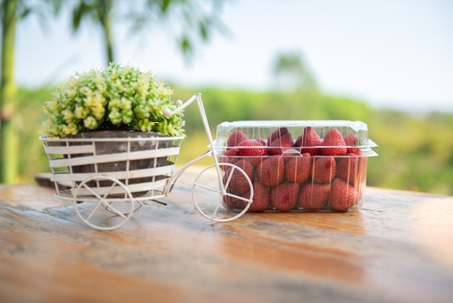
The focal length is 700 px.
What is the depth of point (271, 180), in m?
0.797
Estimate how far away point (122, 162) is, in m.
0.722
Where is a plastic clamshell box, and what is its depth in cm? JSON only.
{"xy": [296, 164], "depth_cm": 79.5}
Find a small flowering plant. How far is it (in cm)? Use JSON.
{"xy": [111, 104], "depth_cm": 71.1}
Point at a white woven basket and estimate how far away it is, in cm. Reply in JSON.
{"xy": [113, 163], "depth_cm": 71.9}
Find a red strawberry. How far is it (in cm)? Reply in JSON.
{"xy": [239, 177], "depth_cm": 79.9}
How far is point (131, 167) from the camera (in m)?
0.725
